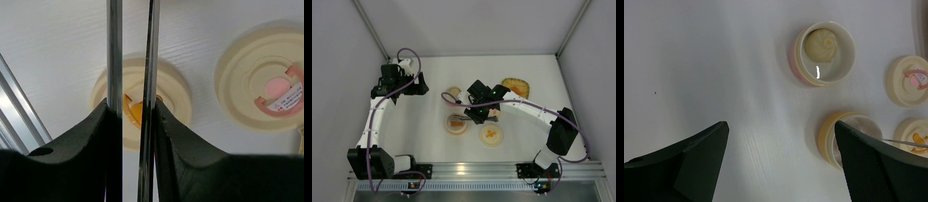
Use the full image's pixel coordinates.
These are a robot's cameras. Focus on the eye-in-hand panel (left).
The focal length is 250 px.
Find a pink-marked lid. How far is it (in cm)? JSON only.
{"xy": [252, 77], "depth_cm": 24.9}
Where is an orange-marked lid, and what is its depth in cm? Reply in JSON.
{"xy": [172, 95], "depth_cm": 26.8}
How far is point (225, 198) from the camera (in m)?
0.036
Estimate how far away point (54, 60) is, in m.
0.280
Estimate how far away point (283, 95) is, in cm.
25.1
